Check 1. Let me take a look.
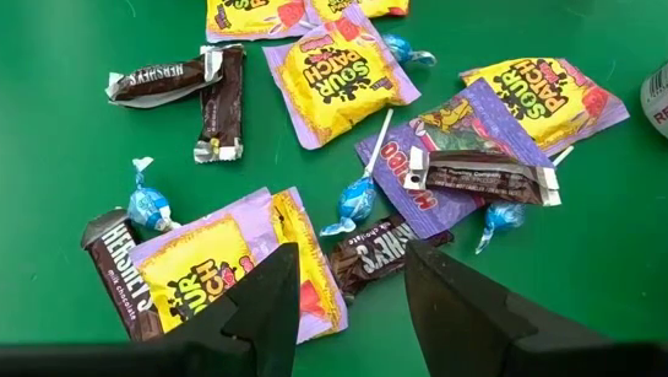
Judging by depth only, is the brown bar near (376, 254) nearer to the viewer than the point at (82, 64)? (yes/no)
yes
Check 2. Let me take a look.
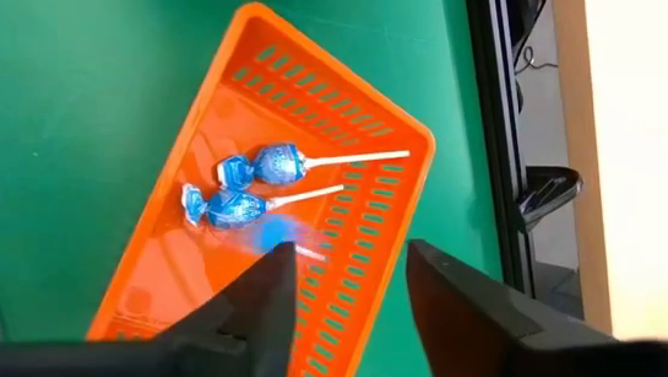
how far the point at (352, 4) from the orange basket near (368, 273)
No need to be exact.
The distance is about 16 centimetres.
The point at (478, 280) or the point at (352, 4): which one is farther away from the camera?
The point at (352, 4) is farther.
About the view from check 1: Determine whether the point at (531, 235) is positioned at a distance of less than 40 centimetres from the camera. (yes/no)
yes
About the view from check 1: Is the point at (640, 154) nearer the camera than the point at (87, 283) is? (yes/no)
no
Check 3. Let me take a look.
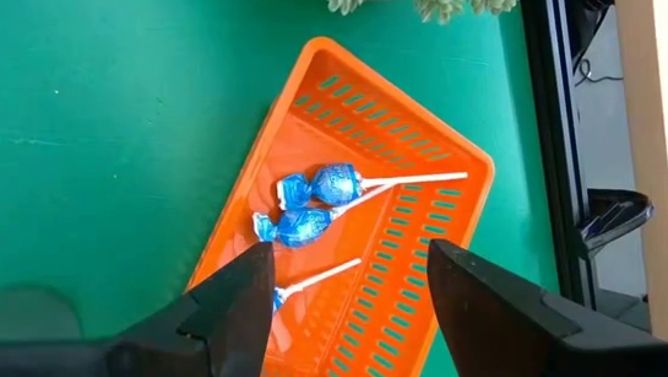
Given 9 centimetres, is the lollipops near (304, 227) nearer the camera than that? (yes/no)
no
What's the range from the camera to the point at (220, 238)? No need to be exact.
14 centimetres or so.
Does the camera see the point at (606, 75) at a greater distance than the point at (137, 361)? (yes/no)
yes
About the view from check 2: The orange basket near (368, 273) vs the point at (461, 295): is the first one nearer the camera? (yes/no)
no
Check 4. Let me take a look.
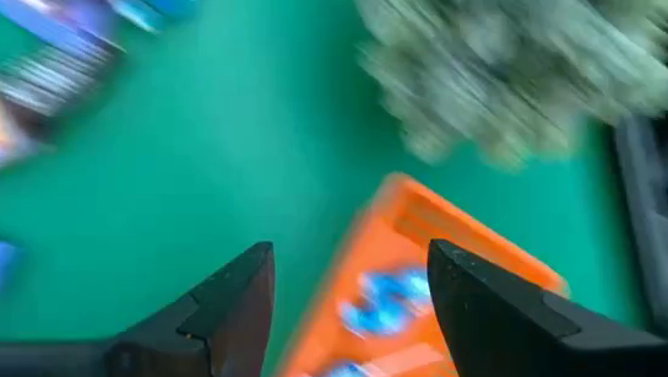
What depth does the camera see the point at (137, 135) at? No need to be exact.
Somewhere near 22 centimetres.
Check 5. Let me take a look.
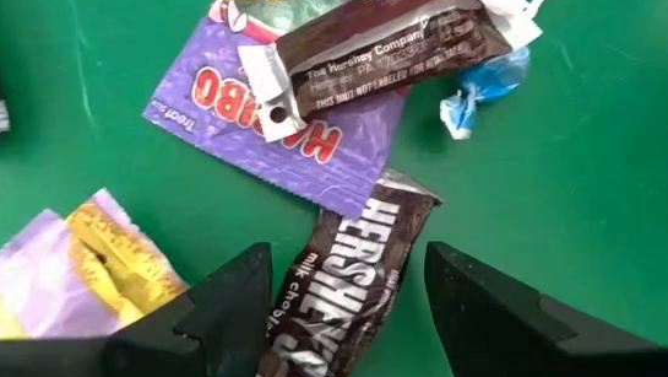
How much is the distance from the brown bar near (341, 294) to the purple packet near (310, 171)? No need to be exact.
4 centimetres
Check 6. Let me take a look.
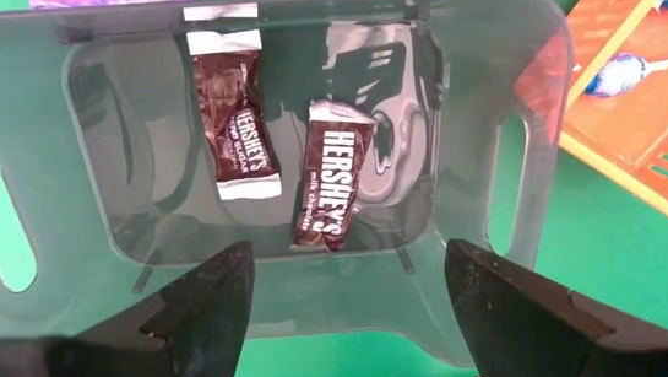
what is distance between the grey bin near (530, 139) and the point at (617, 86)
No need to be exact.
Around 9 centimetres.
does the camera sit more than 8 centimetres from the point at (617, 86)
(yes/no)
yes
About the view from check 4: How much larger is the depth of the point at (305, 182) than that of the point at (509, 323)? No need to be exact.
18 centimetres.
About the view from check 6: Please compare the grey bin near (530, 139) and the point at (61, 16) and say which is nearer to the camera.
The closer one is the point at (61, 16).
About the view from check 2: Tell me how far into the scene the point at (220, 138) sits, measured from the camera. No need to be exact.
19 centimetres or so.
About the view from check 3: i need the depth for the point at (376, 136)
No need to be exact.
21 centimetres.
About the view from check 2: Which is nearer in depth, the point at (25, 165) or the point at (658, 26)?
Closer: the point at (25, 165)
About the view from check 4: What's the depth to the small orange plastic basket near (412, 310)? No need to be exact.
That's 25 centimetres.
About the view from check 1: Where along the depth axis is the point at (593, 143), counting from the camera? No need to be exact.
26 centimetres, roughly.
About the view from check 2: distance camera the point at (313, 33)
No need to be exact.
About 22 centimetres from the camera.
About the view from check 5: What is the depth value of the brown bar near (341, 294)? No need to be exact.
Approximately 10 centimetres.
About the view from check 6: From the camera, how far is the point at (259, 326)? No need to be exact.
Approximately 18 centimetres.
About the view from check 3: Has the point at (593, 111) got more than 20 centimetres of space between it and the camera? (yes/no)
yes
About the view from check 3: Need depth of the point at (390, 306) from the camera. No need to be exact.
That's 21 centimetres.
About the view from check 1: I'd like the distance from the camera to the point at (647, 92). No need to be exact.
I'd estimate 26 centimetres.
